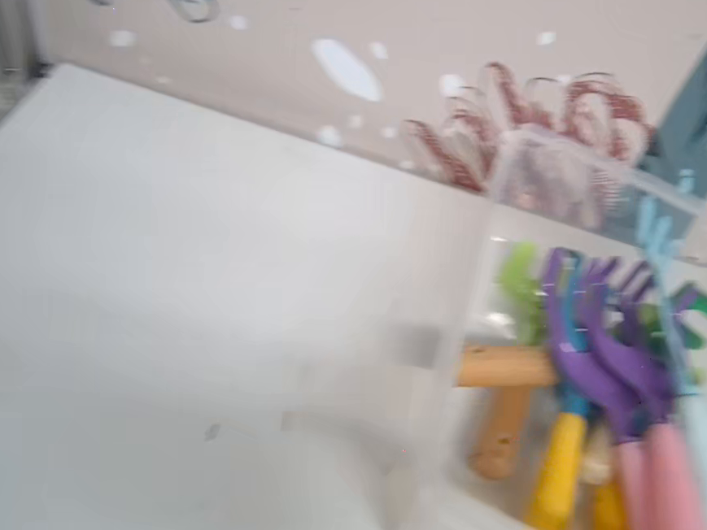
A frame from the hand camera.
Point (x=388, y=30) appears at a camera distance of 18.3 inches.
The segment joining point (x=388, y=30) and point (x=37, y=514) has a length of 15.5 inches.
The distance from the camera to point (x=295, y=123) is 20.7 inches.
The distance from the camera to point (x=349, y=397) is 13.0 inches.
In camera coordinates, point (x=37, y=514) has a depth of 10.1 inches.
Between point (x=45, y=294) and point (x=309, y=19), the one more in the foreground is point (x=45, y=294).
